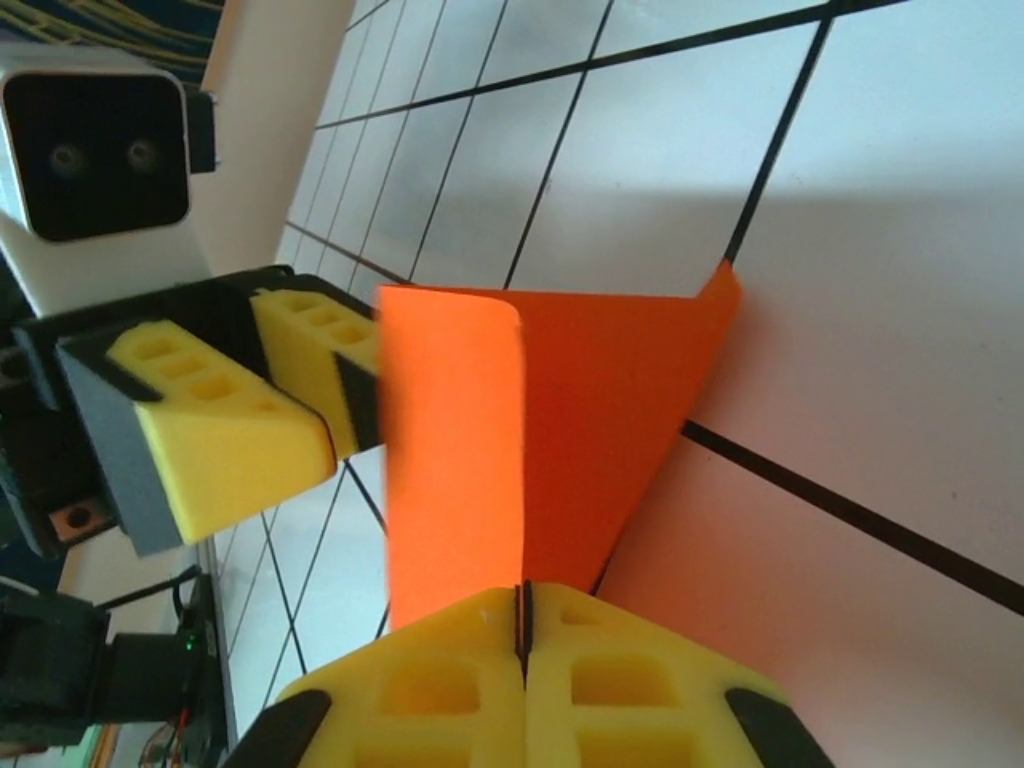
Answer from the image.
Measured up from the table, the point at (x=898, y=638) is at 0 cm.
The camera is 11 cm above the table.
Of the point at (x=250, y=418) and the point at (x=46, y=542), the point at (x=46, y=542) is higher.
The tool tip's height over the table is 6 cm.
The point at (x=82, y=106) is 14 cm above the table.
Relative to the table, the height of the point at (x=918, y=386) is 0 cm.
